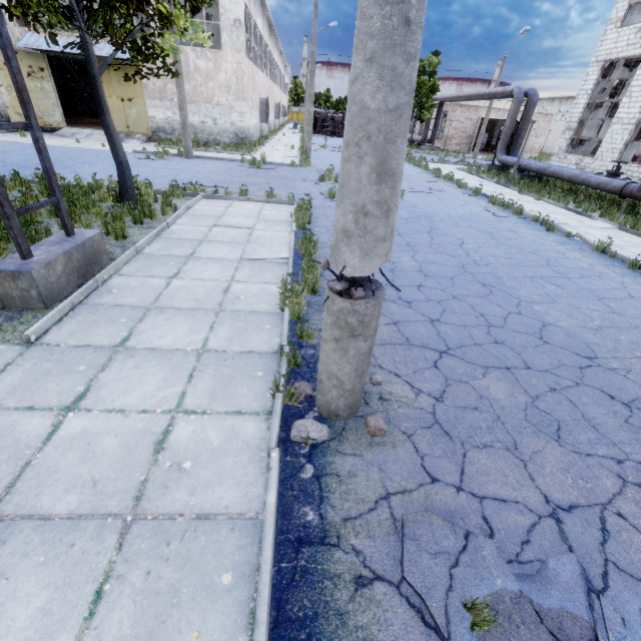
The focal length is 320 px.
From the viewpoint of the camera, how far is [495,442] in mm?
3270

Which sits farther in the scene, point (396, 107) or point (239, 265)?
point (239, 265)

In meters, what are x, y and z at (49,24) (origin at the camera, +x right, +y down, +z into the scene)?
(-6.14, -6.70, 7.26)

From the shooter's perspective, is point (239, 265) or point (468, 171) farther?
point (468, 171)

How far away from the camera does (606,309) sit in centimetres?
607

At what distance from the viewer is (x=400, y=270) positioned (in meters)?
6.81

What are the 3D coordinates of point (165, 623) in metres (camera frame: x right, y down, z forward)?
(-0.93, 1.83, 1.93)

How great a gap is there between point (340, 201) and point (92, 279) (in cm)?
459

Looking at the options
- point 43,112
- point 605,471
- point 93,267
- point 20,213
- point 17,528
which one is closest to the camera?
point 17,528

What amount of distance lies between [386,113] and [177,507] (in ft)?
10.6

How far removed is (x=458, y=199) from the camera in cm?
1409

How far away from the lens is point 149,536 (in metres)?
2.31

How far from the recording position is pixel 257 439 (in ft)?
10.0

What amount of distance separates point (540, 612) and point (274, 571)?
1789 mm

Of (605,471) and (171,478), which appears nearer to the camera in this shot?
(171,478)

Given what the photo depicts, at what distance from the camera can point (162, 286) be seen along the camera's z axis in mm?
5363

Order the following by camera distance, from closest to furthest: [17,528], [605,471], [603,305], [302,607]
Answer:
[302,607], [17,528], [605,471], [603,305]

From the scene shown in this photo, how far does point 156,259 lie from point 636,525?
741 cm

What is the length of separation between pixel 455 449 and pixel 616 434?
1.93 metres

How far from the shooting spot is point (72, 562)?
214cm

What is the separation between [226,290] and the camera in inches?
214

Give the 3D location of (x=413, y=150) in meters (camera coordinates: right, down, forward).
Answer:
(10.63, -19.48, 36.78)

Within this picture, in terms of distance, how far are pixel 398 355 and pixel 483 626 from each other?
2.79 metres
